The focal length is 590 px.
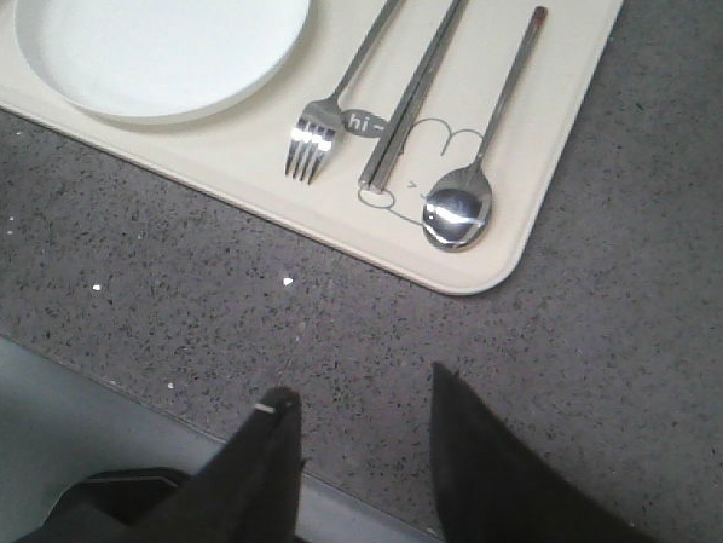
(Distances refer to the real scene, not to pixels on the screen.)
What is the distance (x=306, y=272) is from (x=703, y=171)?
0.767 feet

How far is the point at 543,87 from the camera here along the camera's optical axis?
1.198ft

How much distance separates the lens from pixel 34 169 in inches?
13.78

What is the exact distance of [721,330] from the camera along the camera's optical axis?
0.309 m

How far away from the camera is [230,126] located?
1.174ft

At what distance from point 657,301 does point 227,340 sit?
225 mm

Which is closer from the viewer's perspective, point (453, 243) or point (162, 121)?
point (453, 243)

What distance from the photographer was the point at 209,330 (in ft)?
1.025

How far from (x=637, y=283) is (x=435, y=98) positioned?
15.8 centimetres

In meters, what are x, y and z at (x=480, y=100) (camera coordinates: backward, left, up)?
(-0.363, -0.073, 0.104)

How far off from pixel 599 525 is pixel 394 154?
0.297m

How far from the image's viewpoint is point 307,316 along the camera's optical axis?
1.033 ft

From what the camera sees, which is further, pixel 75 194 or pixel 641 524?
pixel 75 194

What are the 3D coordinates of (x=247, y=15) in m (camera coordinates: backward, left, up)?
(-0.384, 0.074, 0.165)

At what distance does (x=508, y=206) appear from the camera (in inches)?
13.19

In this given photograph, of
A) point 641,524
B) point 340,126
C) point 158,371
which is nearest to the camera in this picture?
point 641,524

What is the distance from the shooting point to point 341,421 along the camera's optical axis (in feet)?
0.967

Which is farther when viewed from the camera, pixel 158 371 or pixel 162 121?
pixel 162 121

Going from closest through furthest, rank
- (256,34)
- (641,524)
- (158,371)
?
1. (641,524)
2. (158,371)
3. (256,34)

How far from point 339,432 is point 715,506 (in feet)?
0.581

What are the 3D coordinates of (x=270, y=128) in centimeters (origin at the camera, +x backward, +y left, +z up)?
(-35.7, 5.5, 8.6)

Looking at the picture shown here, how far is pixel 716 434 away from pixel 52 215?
1.200 ft

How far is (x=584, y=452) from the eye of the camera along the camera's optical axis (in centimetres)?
28.8
